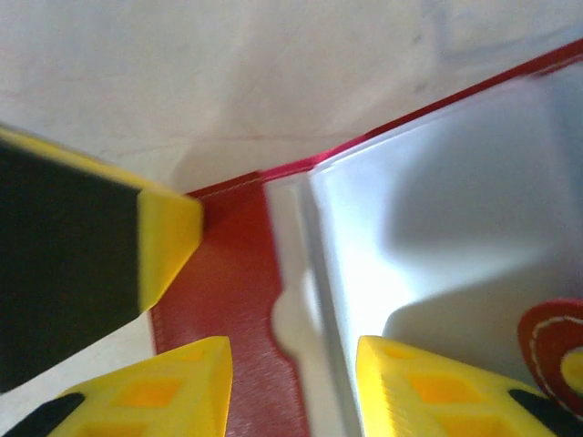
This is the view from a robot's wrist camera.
The depth at pixel 393,201 is 4 inches.
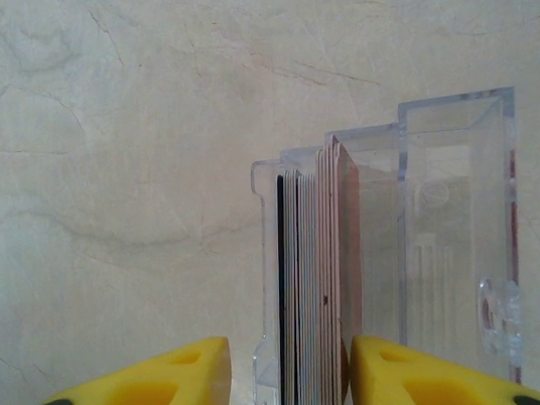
The depth at pixel 354,383 is 3 inches.
